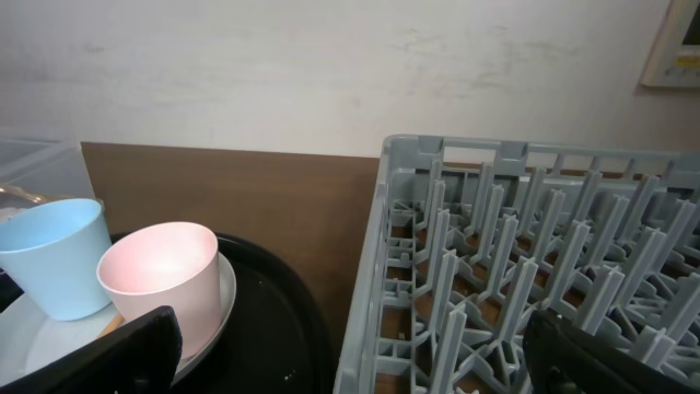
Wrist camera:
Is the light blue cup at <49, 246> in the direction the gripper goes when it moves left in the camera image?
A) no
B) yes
B
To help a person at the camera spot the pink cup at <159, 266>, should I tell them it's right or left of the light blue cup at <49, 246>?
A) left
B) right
B
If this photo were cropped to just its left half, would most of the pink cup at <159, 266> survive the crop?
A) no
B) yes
B
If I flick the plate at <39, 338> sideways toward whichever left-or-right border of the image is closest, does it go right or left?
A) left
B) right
A
